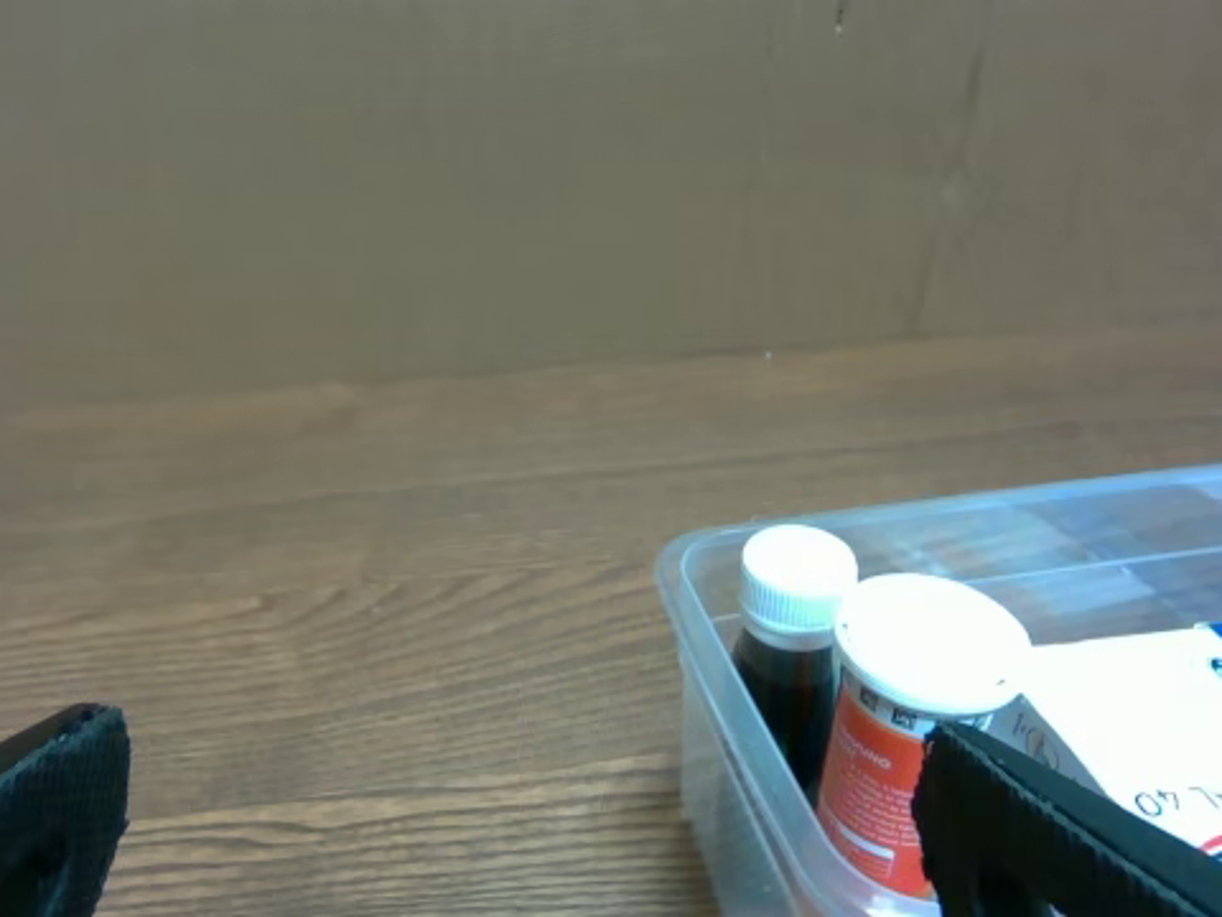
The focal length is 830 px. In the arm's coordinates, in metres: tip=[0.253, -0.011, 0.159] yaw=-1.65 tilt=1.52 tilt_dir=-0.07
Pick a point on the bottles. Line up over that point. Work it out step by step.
Bottles: pixel (899, 727)
Going straight down, the gripper lands: below the picture
Error right in the picture ≈ 0.069 m
Error up in the picture ≈ 0.042 m
Picture right, in the arm's axes = (cos(yaw), sin(yaw)) = (cos(-1.65), sin(-1.65)) = (-0.079, -0.997)
Picture up, in the arm's axes = (-sin(yaw), cos(yaw)) = (0.997, -0.079)
Move = error right × picture right + error up × picture up = 0.069 × (-0.079, -0.997) + 0.042 × (0.997, -0.079) = (0.036, -0.072) m
Goal = tip + move = (0.253, -0.011) + (0.036, -0.072) = (0.289, -0.083) m
Length of the move = √(0.036² + (-0.072)²) = 0.080 m
Already lined up (within 0.02 m)? 0.080 ≥ 0.02, so no
